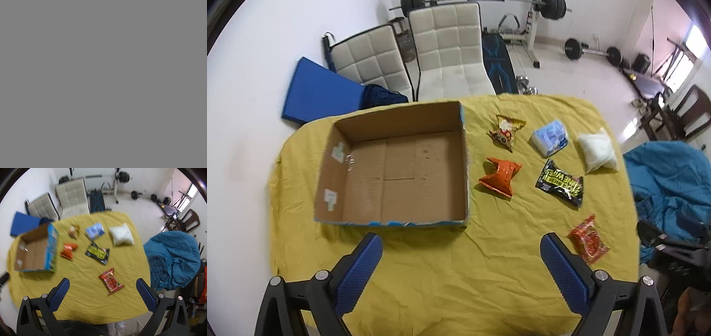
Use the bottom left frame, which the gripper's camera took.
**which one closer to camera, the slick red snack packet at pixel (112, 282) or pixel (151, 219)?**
the slick red snack packet at pixel (112, 282)

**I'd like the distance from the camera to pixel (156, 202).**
about 171.1 cm

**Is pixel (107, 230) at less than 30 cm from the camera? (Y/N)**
N

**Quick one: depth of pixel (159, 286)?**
about 60.2 cm

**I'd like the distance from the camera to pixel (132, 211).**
about 150.4 cm

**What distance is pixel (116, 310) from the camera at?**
about 32.7 cm

